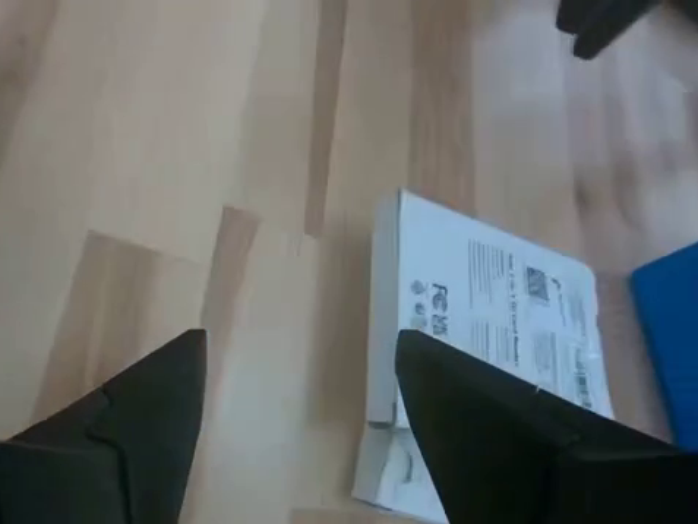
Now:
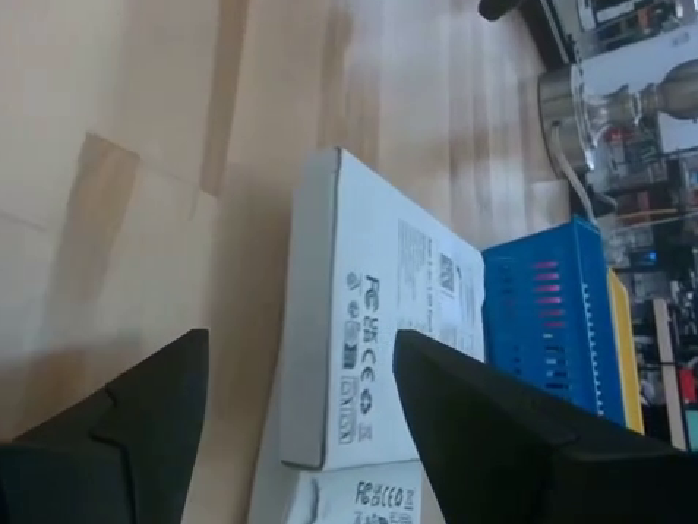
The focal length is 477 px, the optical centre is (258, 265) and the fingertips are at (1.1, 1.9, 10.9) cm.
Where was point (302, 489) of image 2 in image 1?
[395, 450]
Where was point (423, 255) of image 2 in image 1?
[502, 268]
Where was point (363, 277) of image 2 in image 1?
[429, 285]
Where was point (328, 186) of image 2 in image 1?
[392, 218]
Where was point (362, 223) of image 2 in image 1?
[422, 241]
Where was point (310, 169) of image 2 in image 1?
[382, 207]
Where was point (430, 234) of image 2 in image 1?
[512, 251]
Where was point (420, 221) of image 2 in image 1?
[500, 241]
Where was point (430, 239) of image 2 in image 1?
[511, 255]
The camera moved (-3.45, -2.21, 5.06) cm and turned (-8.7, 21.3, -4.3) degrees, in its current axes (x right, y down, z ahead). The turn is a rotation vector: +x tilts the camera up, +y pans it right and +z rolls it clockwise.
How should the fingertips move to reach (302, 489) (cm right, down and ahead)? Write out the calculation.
Match in image 1: (395, 450)
Lens distortion: small
Without the rotation = (395, 450) rotated by (8.7, -21.3, 4.3) degrees = (201, 369)
Disparity in y = 369 − 489 = -120 px
Pixels from centre = 369 − 265 = 104 px
Depth = (focal length × move down − pixels from centre × move ahead) ÷ disparity = (477 × (-2.21) − 104 × 5.06) ÷ (-120) = (-1054.17 − 526.24) ÷ (-120) = -1580.41 ÷ (-120) = 13.2 cm
Right of the camera = (x − centre x) × depth ÷ focal length = (302 − 258) × 13.2 ÷ 477 = 1.2 cm
Down from the camera = (y − centre y) × depth ÷ focal length = (489 − 265) × 13.2 ÷ 477 = 6.2 cm
Offset = (right, down, depth) − fingertips = (1.2, 6.2, 13.2) − (1.1, 1.9, 10.9) = (0.1, 4.3, 2.3) cm
Between the fingers? no
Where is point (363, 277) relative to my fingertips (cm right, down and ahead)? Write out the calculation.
Match in image 1: (429, 285)
Lens distortion: small
Without the rotation = (429, 285) rotated by (8.7, -21.3, 4.3) degrees = (246, 218)
Disparity in x = 246 − 363 = -117 px
Pixels from centre = 246 − 258 = -12 px
Depth = (focal length × move right − pixels from centre × move ahead) ÷ disparity = (477 × (-3.45) − (-12) × 5.06) ÷ (-117) = (-1645.65 − (-60.72)) ÷ (-117) = -1584.93 ÷ (-117) = 13.5 cm
Right of the camera = (x − centre x) × depth ÷ focal length = (363 − 258) × 13.5 ÷ 477 = 3.0 cm
Down from the camera = (y − centre y) × depth ÷ focal length = (277 − 265) × 13.5 ÷ 477 = 0.3 cm
Offset = (right, down, depth) − fingertips = (3.0, 0.3, 13.5) − (1.1, 1.9, 10.9) = (1.9, -1.6, 2.6) cm
Between the fingers? no
